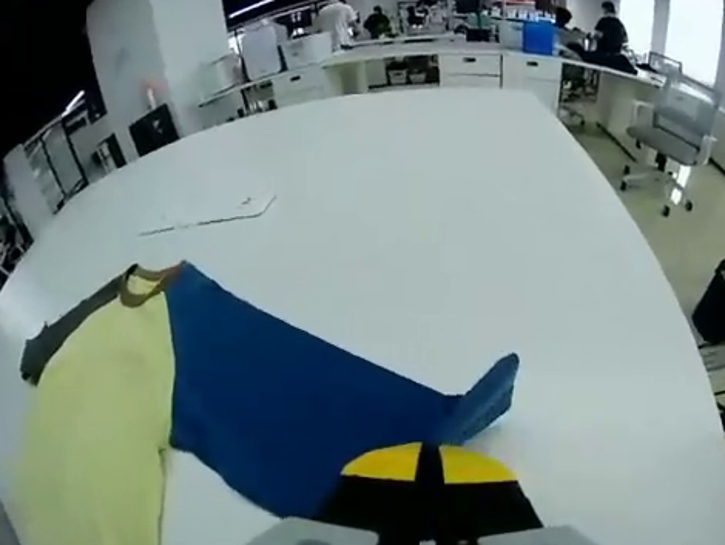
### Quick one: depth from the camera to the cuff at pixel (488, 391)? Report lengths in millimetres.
Maybe 128 millimetres.

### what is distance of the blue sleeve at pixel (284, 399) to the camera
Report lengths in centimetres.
Somewhere near 21.3 centimetres.

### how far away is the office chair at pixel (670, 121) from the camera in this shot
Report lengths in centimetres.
The office chair at pixel (670, 121) sits about 128.3 centimetres away.

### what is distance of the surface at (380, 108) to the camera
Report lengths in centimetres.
Roughly 70.1 centimetres from the viewpoint.

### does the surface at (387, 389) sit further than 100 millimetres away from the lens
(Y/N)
Y

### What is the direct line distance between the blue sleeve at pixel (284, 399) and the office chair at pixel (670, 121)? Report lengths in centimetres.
About 261.6 centimetres, straight-line.

